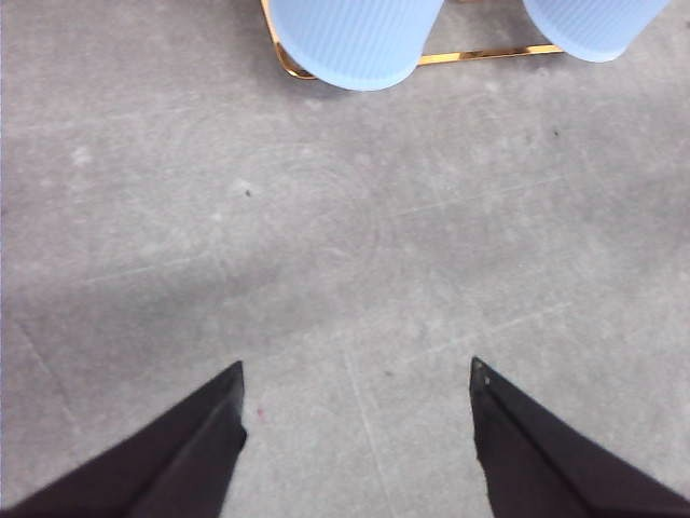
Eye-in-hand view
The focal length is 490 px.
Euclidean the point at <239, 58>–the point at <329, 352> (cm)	17
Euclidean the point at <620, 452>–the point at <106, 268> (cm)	30
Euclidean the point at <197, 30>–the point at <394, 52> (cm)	12
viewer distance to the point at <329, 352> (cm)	26
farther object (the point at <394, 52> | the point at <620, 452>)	point at <620, 452>
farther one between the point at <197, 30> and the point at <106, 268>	point at <197, 30>
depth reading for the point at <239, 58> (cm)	28
